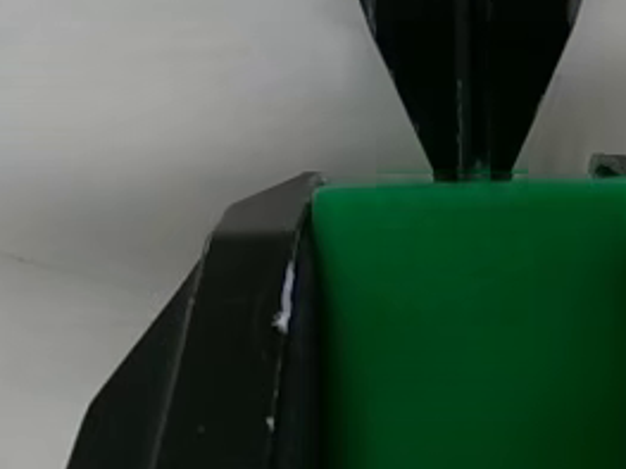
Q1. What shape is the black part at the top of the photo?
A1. It tapers downward to a narrower end, like a wedge.

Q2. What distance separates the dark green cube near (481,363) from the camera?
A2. Approximately 7.7 cm.

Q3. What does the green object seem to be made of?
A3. Probably plastic

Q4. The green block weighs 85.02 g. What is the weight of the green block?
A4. 85.02 g

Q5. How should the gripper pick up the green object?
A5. Hold it gently by opposite sides

